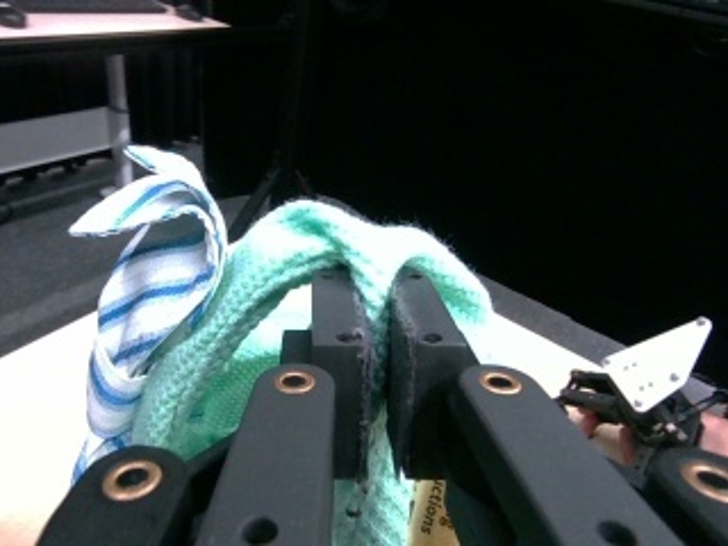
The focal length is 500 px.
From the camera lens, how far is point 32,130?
152.5cm

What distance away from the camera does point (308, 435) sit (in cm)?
6.0

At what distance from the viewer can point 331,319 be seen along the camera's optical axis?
0.09 metres

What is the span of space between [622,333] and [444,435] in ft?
4.50

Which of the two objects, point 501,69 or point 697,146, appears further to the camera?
point 501,69

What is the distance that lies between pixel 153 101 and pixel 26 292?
1.12m

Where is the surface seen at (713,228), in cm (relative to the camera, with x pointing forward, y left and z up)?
(110.7, -73.9, 9.4)

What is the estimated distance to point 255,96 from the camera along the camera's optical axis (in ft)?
5.28

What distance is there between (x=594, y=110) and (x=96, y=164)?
1.96m

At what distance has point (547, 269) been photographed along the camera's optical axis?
4.418ft

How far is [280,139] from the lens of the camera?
5.480ft

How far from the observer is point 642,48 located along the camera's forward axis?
106.0cm

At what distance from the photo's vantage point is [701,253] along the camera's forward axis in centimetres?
113.6

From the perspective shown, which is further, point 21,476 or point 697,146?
point 697,146

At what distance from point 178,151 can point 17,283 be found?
3.688 ft

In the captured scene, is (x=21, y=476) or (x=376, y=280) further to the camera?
(x=21, y=476)

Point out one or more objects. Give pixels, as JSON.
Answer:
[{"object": "mint green cloth", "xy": [296, 242]}, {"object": "striped cloth", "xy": [149, 274]}]

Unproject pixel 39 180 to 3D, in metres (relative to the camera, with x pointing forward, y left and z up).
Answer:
(1.925, 1.338, 0.381)
